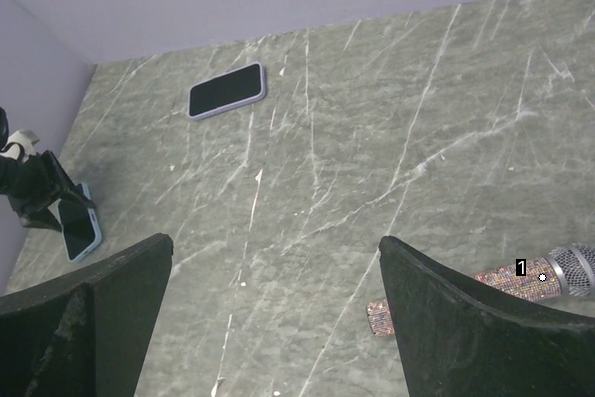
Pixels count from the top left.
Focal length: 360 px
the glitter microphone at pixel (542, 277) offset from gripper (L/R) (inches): 10 right
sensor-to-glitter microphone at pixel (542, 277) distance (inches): 13
